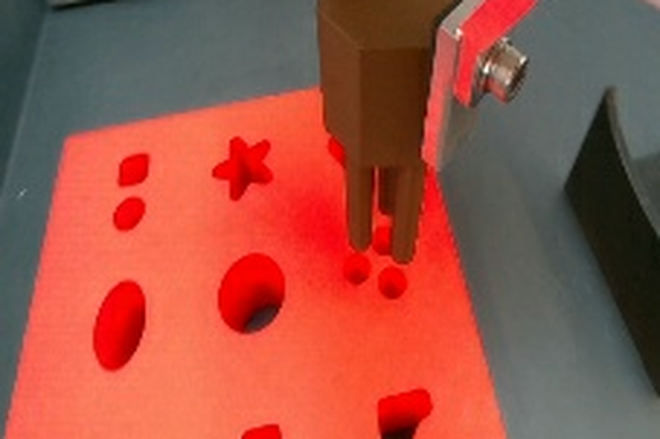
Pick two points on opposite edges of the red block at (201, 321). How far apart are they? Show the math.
Real span ~ 23.0 cm
Endpoints: (30, 321), (472, 321)
Span in the image = 472 - 30 = 442 px
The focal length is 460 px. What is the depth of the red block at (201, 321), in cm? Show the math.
Distance = focal length * real span / span in the image = 460 * 23.0 / 442 = 23.9 cm
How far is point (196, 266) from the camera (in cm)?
25.0
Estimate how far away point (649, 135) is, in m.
0.353
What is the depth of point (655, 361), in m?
0.261
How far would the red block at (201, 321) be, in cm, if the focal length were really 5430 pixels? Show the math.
Distance = focal length * real span / span in the image = 5430 * 23.0 / 442 = 282.6 cm
